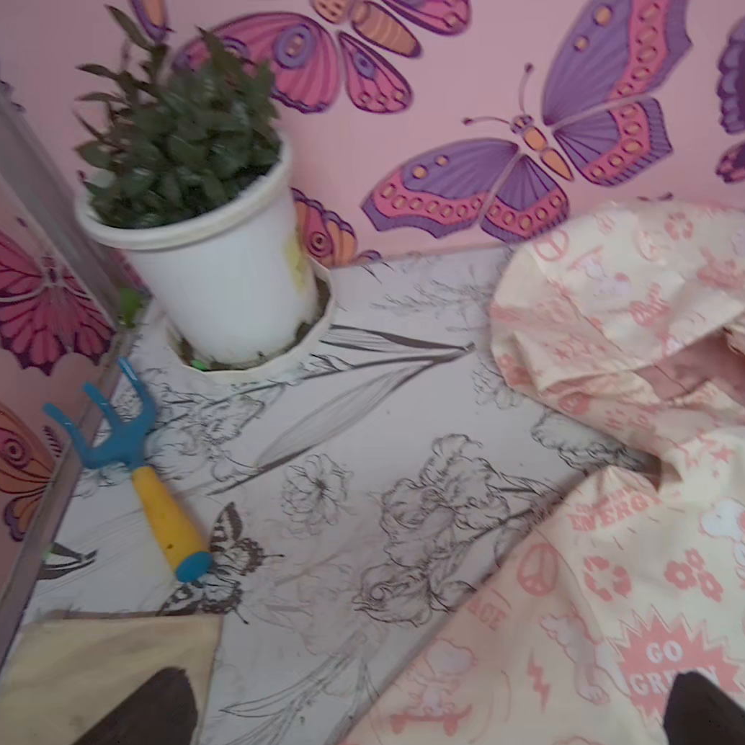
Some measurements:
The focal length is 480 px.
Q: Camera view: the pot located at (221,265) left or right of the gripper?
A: Left, judging by the image.
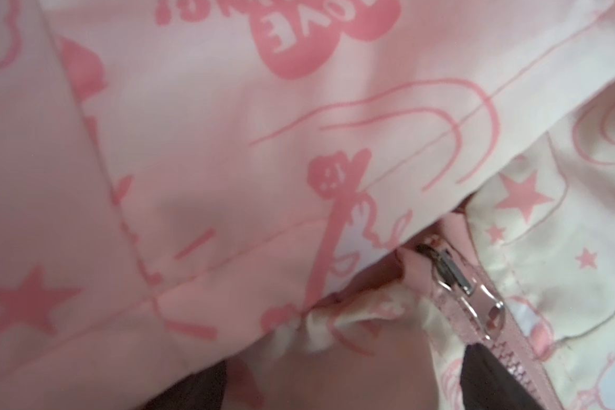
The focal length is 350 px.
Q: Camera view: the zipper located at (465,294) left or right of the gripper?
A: Right, judging by the image.
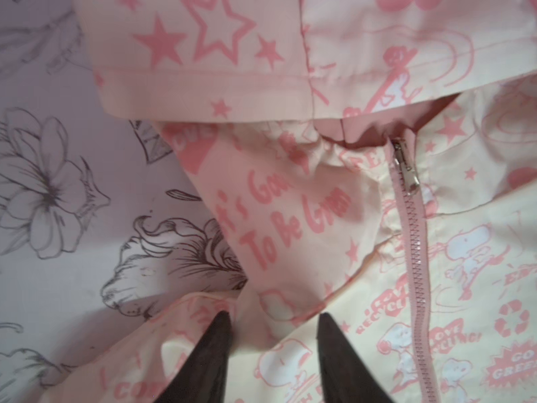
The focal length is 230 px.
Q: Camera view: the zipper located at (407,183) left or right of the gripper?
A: Right, judging by the image.
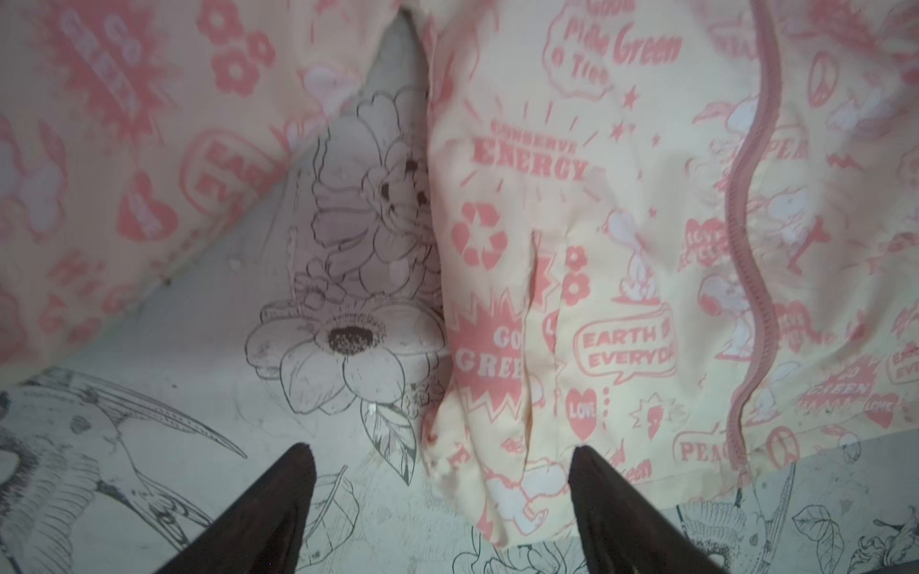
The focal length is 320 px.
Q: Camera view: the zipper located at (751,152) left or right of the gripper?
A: Right, judging by the image.
